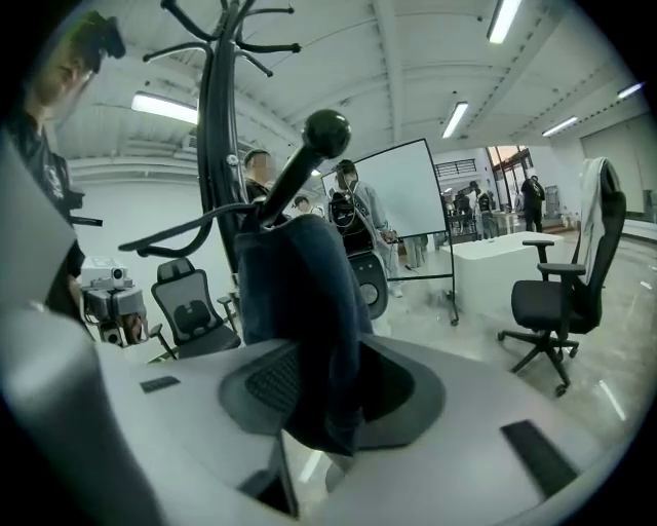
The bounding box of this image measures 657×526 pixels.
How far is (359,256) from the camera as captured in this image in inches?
41.79

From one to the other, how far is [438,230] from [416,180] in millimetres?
537

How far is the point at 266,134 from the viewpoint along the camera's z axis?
219.4 cm

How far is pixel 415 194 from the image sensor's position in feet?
4.401

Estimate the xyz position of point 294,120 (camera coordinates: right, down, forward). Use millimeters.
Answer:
(-614, -2407, 2065)

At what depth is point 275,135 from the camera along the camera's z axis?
2.307m

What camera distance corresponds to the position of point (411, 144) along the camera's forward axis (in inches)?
49.00

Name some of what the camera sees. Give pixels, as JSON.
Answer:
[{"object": "ball-tipped hook", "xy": [326, 130]}]

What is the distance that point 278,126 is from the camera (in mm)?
1910

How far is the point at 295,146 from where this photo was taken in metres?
2.845

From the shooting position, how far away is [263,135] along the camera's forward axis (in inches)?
86.52

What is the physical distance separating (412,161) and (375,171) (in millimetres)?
391

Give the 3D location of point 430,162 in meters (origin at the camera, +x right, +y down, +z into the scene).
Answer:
(0.970, -0.963, 1.199)
